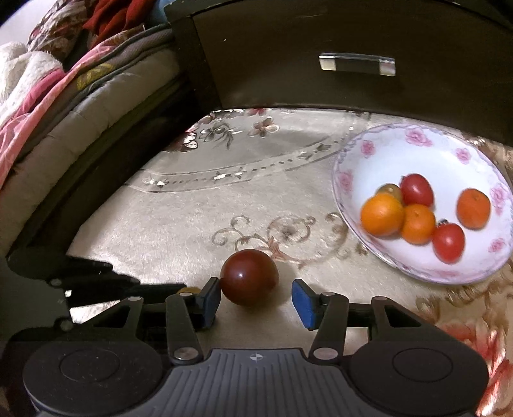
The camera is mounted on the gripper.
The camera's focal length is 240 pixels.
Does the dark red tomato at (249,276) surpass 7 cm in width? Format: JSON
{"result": false}

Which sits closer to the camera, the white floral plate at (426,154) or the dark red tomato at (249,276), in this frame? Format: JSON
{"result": "dark red tomato"}

